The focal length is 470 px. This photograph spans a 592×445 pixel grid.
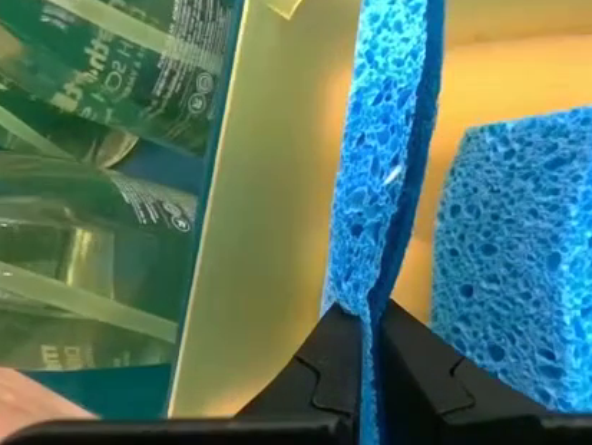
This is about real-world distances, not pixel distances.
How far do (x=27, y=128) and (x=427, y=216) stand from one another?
22.6 cm

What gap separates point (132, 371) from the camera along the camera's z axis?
17.8cm

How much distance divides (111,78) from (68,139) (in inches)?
5.44

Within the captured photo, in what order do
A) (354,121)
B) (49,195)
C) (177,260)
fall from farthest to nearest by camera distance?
(177,260), (49,195), (354,121)

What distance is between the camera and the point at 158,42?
0.536 ft

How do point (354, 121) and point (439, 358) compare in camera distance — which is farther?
point (354, 121)

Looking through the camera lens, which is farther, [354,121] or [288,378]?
[354,121]

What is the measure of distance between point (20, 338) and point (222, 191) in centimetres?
7.7

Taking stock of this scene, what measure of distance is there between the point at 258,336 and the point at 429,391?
122 millimetres

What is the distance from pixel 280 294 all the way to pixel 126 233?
2.48 inches

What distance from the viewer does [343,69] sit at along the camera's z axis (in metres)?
0.20

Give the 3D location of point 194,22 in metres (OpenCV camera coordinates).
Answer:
(-0.036, -0.071, 0.170)

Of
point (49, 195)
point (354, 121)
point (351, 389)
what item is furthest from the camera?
point (49, 195)

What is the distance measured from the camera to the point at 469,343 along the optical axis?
0.13 m

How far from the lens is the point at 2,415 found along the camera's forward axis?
341 millimetres

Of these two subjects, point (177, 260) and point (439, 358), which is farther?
point (177, 260)

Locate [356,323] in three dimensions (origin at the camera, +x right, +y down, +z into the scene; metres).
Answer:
(0.012, 0.019, 0.088)

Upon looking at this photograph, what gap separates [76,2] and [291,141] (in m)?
0.08

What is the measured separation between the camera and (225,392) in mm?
166

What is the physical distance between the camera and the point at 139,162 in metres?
0.29

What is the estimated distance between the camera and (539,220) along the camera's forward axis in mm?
113

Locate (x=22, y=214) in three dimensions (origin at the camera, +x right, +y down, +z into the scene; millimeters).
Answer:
(-76, -2, 135)

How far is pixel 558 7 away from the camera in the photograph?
0.15m
